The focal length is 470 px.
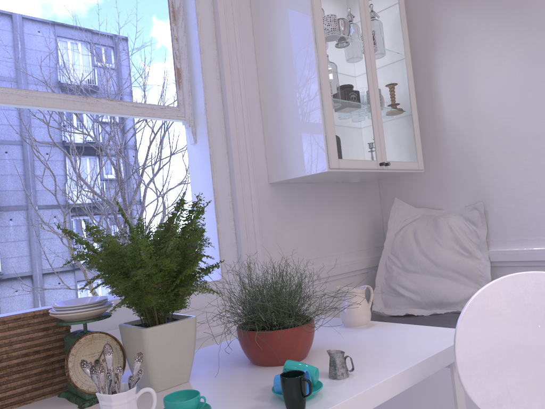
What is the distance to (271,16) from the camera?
2.28m

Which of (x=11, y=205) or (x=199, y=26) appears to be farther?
(x=11, y=205)

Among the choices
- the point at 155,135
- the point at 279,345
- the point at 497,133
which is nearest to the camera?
the point at 279,345

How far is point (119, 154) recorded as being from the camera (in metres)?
3.49

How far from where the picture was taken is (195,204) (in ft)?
4.15

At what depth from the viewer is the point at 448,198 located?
2.66 m

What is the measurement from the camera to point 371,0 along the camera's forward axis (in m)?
2.43

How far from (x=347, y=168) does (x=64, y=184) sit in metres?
3.76

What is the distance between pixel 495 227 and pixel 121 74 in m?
1.99

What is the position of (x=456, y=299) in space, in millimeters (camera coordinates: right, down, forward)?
(940, 483, 2412)

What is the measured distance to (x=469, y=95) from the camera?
255 centimetres

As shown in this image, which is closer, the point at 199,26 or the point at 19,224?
the point at 199,26

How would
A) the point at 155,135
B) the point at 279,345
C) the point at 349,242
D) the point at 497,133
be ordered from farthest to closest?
the point at 155,135 → the point at 349,242 → the point at 497,133 → the point at 279,345

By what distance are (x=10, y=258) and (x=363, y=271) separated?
3.52 meters

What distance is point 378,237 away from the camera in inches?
115

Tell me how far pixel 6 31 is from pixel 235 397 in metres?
1.53

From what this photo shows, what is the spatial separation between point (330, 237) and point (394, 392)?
1.48 m

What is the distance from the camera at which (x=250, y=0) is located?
94.0 inches

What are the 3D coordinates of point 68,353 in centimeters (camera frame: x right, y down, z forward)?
(-52, 38, 119)

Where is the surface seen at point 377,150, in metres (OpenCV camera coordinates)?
(0.52, -0.27, 2.32)

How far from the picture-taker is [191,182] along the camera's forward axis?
2279 millimetres

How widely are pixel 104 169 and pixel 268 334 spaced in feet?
14.6

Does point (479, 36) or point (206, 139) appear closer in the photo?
point (206, 139)
